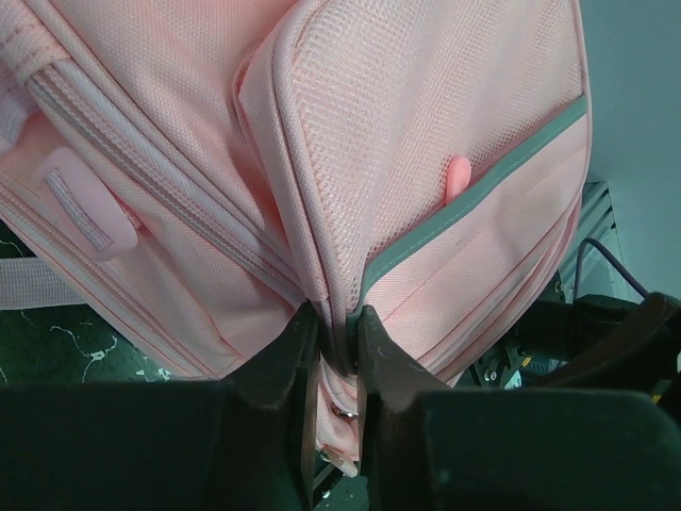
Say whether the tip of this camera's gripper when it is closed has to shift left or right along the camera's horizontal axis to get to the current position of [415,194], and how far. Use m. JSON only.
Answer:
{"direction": "right", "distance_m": 0.030}

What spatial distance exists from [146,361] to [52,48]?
0.201 m

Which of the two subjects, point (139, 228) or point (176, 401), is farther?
point (139, 228)

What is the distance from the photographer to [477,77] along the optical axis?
174 millimetres

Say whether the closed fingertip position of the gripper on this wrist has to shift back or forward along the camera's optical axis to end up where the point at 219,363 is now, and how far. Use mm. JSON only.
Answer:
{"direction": "forward", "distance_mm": 27}

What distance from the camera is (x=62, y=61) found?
0.322 ft

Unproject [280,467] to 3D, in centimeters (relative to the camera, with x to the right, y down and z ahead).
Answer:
(-0.9, 3.0, 5.8)

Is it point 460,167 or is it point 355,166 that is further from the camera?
point 460,167

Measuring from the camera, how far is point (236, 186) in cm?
11.6

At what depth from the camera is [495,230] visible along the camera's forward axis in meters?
0.209

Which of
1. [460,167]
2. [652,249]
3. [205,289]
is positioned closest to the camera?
[205,289]

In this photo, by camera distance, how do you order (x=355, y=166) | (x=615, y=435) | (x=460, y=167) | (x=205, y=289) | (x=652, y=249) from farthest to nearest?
1. (x=652, y=249)
2. (x=460, y=167)
3. (x=205, y=289)
4. (x=355, y=166)
5. (x=615, y=435)

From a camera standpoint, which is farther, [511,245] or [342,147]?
[511,245]

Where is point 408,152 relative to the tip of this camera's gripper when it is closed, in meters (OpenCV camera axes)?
(0.026, -0.058, 0.001)

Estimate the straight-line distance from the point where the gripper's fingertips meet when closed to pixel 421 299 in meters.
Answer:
0.046

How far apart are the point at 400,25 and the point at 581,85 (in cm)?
16.5

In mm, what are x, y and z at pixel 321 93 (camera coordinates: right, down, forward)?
(-5, -44, 110)

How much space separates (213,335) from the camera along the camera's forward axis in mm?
164

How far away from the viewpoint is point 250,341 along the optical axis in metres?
0.161

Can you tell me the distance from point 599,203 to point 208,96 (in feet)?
2.193

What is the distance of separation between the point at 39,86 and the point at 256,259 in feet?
0.229

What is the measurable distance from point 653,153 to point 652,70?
4.43 inches

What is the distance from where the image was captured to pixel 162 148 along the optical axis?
109 mm

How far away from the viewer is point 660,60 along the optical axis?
504 mm

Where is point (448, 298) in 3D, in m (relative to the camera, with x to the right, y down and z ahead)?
(0.049, 0.018, 0.192)

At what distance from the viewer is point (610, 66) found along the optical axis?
0.540 meters

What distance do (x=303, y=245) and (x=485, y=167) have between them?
0.377 ft
